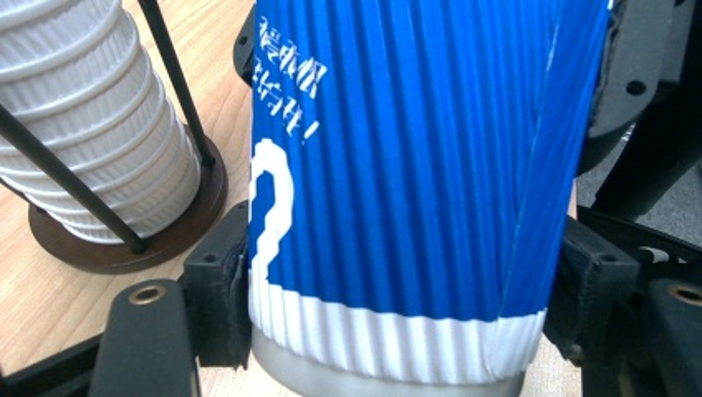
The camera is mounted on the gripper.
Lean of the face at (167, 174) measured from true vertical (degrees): 1 deg
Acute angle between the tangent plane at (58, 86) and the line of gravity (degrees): 3 deg
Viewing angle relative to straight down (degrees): 34 deg
